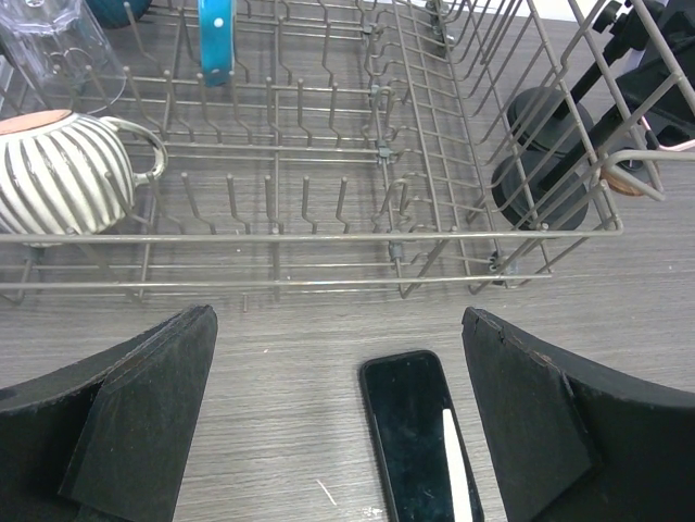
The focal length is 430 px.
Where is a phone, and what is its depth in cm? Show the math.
Location: (428, 483)
Edges: (376, 452), (460, 433)
Span in the image = √((460 - 376)² + (452 - 433)²) = 86 px
True span ≈ 7.4 cm
Depth = focal length · true span / span in the image = 430 · 7.4 / 86 = 37.0 cm
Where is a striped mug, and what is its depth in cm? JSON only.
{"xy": [59, 154], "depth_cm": 27.4}
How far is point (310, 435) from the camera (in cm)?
35.3
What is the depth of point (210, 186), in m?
0.432
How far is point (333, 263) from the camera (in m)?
0.418
